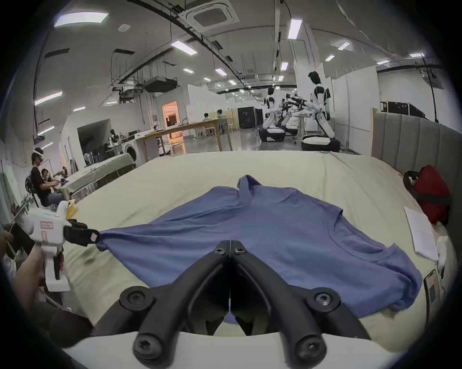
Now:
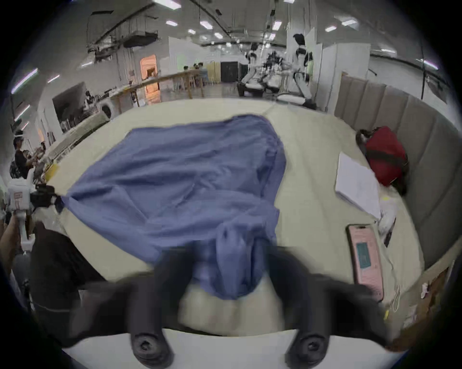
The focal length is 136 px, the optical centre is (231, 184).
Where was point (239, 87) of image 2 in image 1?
[261, 133]
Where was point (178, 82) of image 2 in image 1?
[200, 129]
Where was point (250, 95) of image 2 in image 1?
[273, 140]
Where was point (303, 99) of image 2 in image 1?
[328, 139]
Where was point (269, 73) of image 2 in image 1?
[286, 115]
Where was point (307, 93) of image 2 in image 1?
[331, 132]
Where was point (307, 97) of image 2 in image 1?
[331, 136]
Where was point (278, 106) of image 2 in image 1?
[326, 157]
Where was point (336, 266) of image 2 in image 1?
out of view
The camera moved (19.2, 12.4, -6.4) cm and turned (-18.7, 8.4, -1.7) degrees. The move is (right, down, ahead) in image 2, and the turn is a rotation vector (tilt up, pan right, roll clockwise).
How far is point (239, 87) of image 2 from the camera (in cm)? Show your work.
In image 1: (261, 133)
Lens distortion: too large to triangulate
Estimated depth ≈ 299.9 cm
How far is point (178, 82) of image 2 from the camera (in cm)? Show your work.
In image 1: (200, 129)
Lens distortion: too large to triangulate
Estimated depth ≈ 515.6 cm
